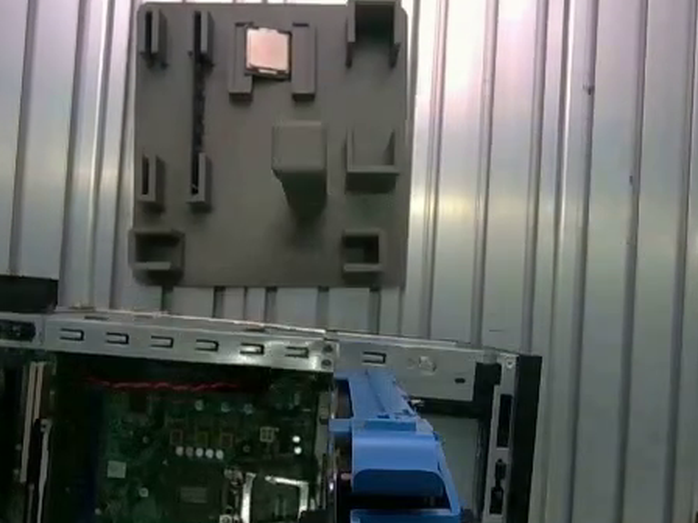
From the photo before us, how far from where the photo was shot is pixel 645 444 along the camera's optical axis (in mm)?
476

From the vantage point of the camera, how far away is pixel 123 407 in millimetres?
447

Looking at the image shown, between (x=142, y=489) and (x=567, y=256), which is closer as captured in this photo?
(x=142, y=489)

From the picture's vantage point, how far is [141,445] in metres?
0.444

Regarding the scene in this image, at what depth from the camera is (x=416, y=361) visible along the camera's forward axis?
0.303 metres

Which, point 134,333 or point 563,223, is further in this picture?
point 563,223

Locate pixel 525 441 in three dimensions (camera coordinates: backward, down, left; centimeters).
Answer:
(-30.2, 8.9, -8.8)

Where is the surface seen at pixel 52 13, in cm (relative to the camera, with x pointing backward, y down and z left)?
(-49.1, -19.4, 23.2)

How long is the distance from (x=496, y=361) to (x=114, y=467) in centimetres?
29.8

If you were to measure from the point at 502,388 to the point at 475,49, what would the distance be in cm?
30.2

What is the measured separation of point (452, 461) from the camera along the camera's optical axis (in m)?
0.312

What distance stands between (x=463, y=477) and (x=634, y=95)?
0.350 m

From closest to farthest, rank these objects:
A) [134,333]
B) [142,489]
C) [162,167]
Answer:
[134,333] → [142,489] → [162,167]

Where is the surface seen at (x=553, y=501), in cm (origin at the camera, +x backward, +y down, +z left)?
(-47.1, 18.8, -16.0)

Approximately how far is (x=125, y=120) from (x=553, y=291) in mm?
360

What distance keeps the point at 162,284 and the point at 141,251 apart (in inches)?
1.64

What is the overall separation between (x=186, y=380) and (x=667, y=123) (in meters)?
0.424

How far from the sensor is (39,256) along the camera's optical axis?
47.4cm

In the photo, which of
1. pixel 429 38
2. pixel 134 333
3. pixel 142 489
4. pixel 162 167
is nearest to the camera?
pixel 134 333

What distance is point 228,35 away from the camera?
48.2 centimetres

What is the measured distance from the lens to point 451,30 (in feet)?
1.641

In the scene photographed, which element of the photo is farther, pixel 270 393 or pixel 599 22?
pixel 599 22

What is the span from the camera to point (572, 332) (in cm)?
48.1
